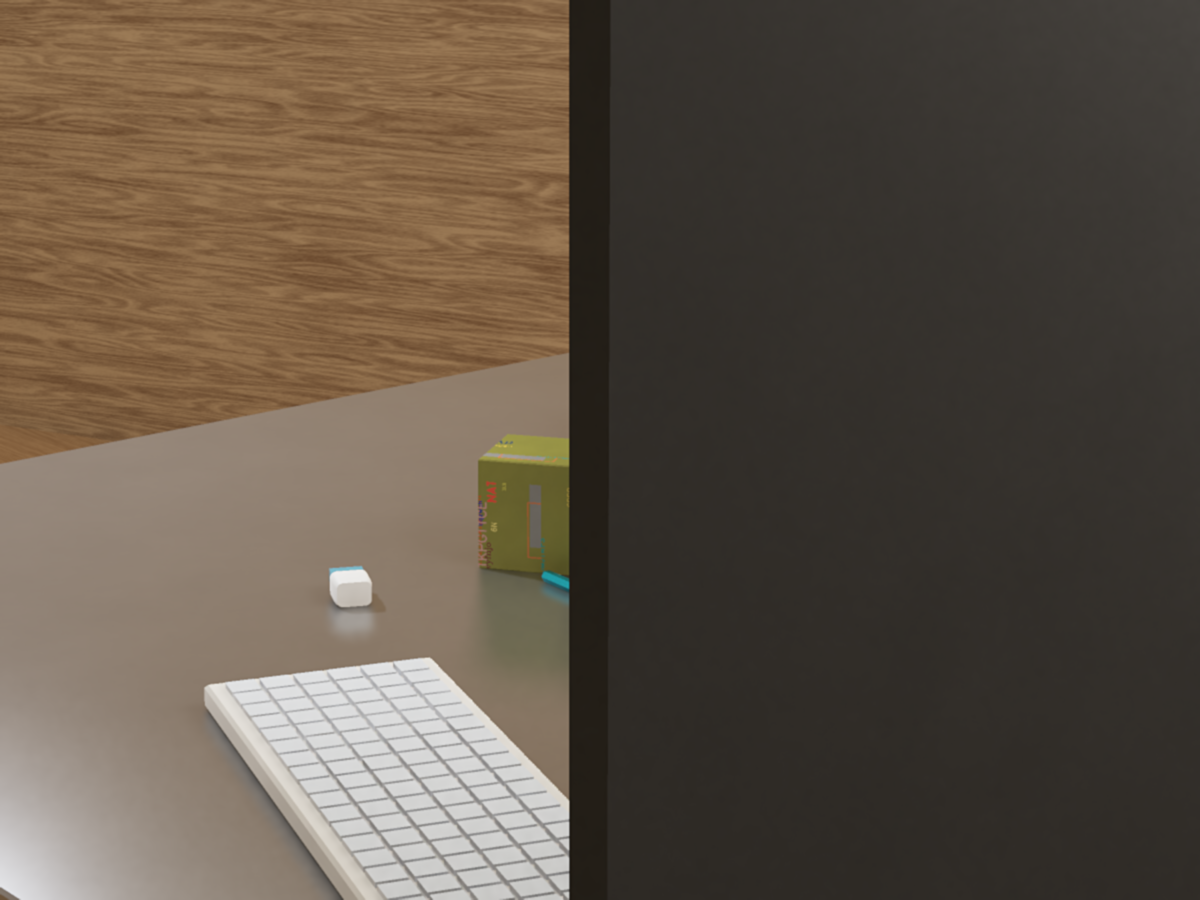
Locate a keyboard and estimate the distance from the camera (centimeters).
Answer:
(400, 783), 142.8 centimeters

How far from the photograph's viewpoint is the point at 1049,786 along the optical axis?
111.8 cm

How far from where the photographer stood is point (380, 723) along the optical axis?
1.51m

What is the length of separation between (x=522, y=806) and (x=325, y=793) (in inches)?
3.83

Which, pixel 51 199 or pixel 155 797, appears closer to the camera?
pixel 155 797

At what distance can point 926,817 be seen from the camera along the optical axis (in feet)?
3.52

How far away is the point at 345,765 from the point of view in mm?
1451

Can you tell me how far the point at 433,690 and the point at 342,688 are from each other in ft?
0.16

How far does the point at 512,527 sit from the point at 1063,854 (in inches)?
28.39

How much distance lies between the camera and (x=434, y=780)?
4.698 ft

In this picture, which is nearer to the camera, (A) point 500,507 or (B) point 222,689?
(B) point 222,689

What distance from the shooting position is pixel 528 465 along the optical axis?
1.79 m

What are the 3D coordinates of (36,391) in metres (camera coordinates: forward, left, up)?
(5.199, 1.015, 0.105)

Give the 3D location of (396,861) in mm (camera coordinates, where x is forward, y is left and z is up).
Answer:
(1343, 95, -191)

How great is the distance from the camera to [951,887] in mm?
1092

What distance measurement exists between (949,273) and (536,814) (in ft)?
1.53

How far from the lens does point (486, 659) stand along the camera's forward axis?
65.14 inches

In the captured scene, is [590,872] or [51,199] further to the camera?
[51,199]
